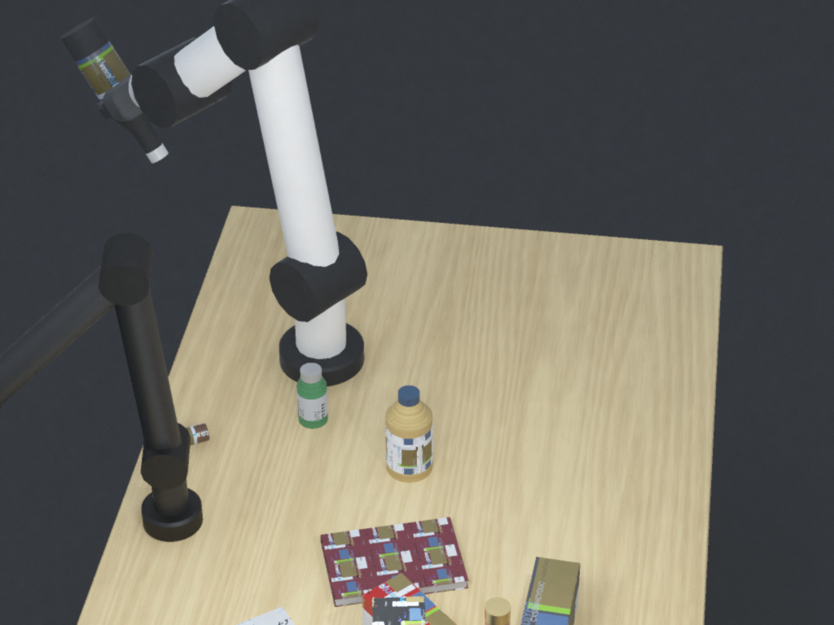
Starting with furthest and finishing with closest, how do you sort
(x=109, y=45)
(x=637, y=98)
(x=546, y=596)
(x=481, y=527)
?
(x=637, y=98), (x=109, y=45), (x=481, y=527), (x=546, y=596)

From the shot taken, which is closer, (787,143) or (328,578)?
(328,578)

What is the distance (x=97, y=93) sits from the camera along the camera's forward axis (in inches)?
121.94

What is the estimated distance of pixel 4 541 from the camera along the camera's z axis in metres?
3.634

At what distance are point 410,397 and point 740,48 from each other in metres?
2.378

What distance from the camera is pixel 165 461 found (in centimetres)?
268.8

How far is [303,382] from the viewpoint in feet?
9.550

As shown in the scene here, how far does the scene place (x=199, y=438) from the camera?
2.912m

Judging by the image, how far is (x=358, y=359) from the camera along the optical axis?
302.8cm

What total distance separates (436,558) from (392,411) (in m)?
0.218

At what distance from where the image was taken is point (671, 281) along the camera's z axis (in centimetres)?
321.4

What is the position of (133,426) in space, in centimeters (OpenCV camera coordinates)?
(-52.9, 21.3, 387.1)

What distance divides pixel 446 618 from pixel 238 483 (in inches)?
17.13

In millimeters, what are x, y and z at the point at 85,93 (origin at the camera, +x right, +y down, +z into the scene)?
(-765, -504, 4771)

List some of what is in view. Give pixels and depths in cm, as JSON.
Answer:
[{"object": "bottle", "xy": [409, 437], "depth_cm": 281.0}]

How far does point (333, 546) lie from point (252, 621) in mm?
158

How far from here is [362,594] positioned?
2.677 m

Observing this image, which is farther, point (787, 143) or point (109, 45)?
point (787, 143)
